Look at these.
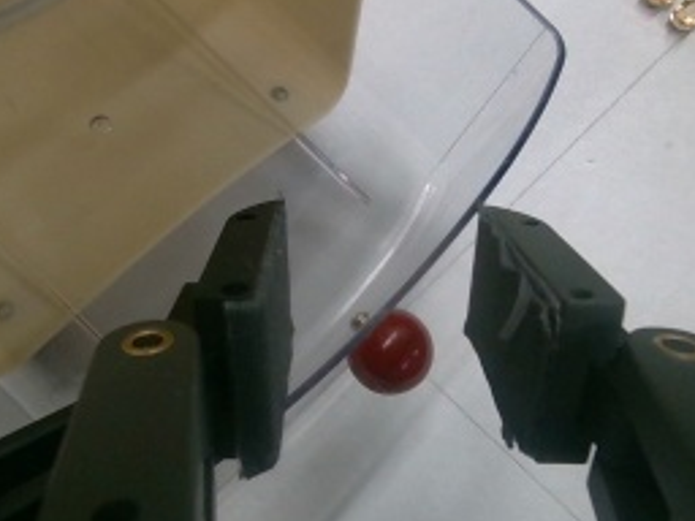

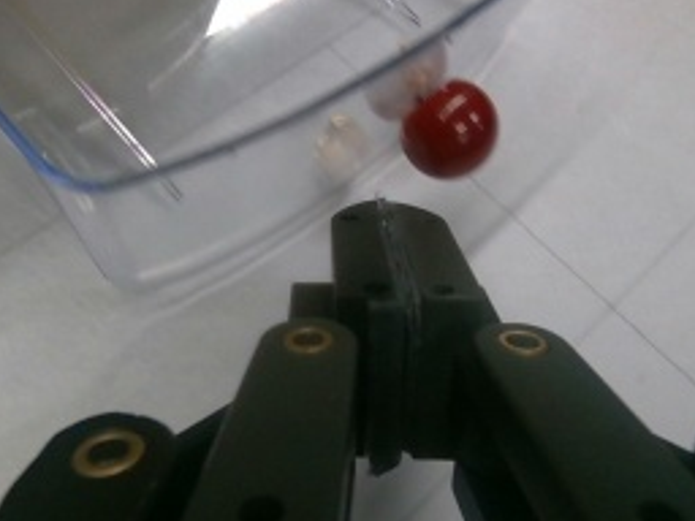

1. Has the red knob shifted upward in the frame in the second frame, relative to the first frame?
yes
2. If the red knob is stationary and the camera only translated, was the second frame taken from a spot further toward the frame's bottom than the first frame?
yes
